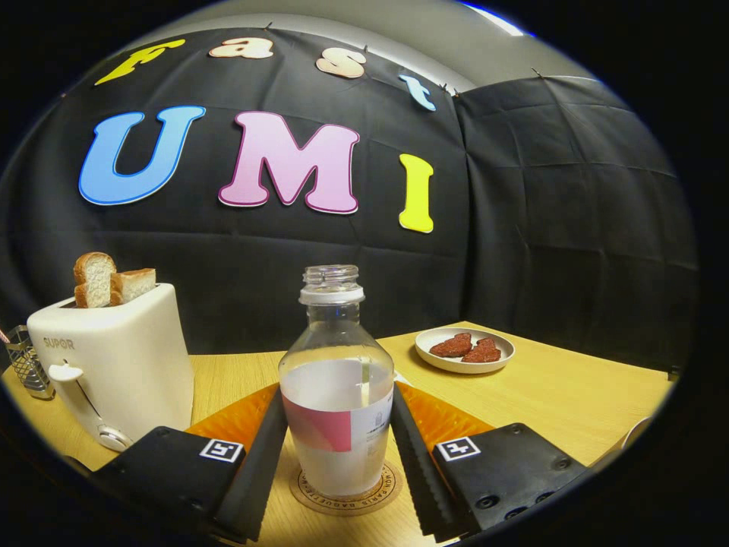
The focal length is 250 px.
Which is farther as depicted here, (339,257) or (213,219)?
(339,257)

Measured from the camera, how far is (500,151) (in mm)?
904

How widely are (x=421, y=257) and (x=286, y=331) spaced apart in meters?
0.50

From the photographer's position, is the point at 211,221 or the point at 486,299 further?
the point at 486,299

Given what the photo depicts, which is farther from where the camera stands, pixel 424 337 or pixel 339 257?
pixel 339 257

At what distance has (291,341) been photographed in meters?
0.53

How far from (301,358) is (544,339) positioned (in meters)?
1.03

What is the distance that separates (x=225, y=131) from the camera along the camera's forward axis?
0.40 metres

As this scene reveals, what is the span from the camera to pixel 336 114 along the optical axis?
0.57 metres

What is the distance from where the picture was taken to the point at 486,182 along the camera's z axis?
96.5 centimetres

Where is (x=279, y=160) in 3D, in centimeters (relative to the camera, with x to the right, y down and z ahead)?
(-18.6, -29.6, 48.7)

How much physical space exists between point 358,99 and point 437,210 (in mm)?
523

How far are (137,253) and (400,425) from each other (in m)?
0.52

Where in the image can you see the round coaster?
(348, 504)

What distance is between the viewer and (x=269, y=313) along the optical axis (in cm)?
49.8

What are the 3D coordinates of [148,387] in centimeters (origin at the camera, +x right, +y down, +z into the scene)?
(-14.9, 9.0, 10.5)

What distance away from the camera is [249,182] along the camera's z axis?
453 mm

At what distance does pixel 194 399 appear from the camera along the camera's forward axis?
0.718 feet
